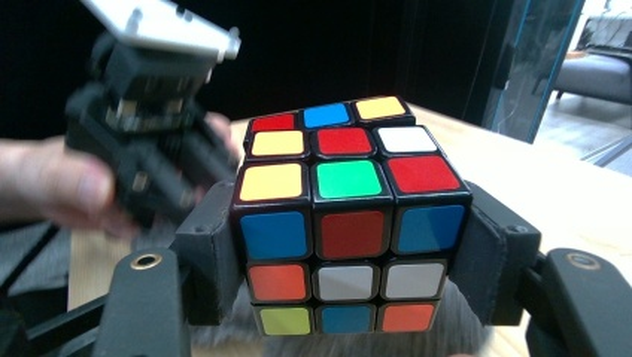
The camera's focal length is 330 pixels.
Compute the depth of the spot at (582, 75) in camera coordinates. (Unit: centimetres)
260.3

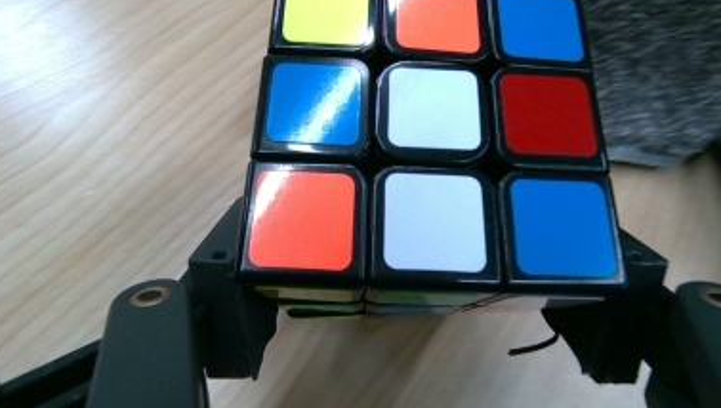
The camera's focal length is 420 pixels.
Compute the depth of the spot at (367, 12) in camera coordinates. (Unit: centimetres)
6.7

